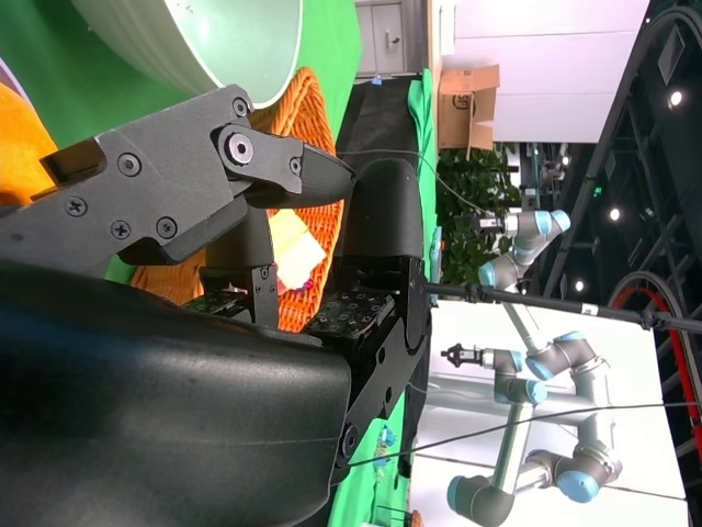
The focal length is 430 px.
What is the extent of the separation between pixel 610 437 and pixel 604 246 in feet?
15.799

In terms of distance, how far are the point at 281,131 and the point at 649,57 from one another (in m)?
5.928

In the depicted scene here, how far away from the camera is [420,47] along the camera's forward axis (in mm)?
2282

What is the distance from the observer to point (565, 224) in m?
1.373

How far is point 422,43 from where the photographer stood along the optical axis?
2.258m

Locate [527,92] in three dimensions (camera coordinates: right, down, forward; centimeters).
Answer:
(108.0, -107.4, 267.8)

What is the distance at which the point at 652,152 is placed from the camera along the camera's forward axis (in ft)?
15.700

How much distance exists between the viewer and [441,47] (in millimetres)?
2373

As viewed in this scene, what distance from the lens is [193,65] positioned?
0.748 ft

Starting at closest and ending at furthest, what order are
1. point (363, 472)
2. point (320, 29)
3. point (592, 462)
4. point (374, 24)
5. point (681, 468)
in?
point (320, 29)
point (363, 472)
point (592, 462)
point (374, 24)
point (681, 468)

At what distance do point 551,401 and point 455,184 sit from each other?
395.6 cm

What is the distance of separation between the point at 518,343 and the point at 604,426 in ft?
2.008

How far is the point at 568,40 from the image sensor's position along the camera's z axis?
92.71 inches

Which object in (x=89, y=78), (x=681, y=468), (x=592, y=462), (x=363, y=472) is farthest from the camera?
(x=681, y=468)

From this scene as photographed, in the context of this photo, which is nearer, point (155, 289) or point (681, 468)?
point (155, 289)

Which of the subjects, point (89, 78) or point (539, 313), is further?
point (539, 313)

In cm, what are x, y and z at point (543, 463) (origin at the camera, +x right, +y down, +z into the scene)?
(69.0, 74.2, 155.6)

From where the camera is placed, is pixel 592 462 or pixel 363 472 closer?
pixel 363 472

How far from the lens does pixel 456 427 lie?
5.998 feet

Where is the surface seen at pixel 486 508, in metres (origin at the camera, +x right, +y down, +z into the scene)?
(0.401, 0.759, 1.301)

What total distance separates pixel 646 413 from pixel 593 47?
1962 millimetres

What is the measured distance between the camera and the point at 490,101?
254.5 cm

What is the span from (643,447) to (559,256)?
4.820 meters
